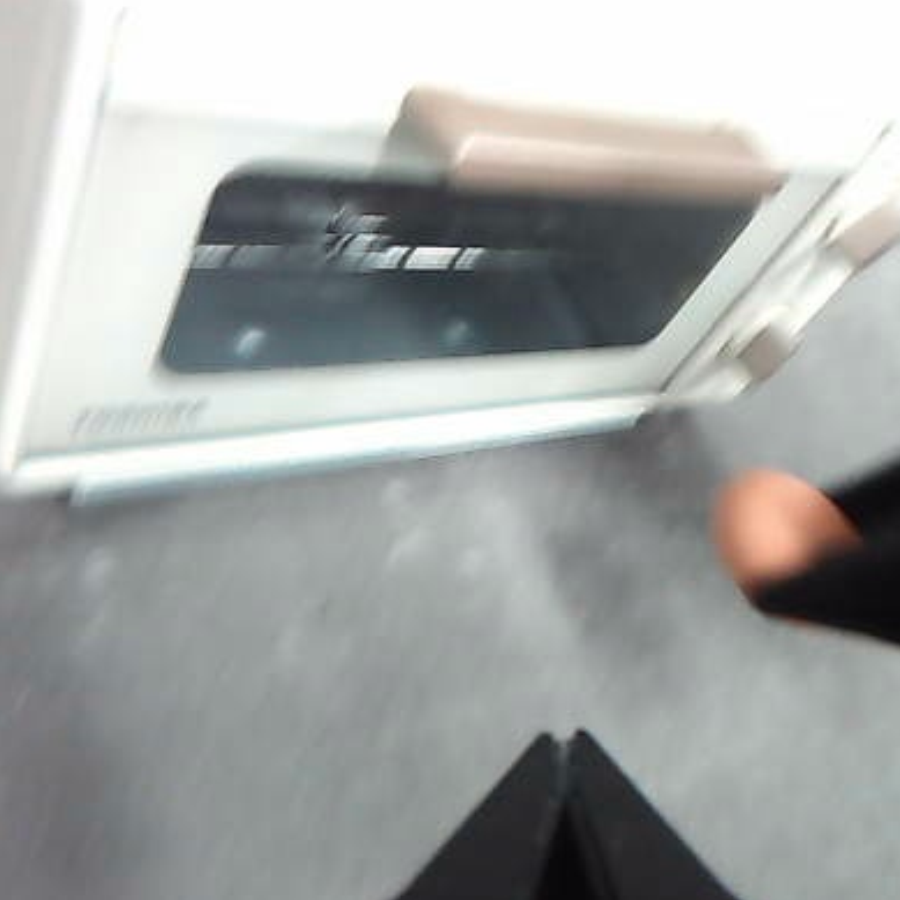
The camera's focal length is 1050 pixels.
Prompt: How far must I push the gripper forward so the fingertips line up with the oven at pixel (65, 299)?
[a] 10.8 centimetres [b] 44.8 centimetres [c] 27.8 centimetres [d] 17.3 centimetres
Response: d

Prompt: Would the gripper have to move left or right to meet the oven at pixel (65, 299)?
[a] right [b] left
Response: b

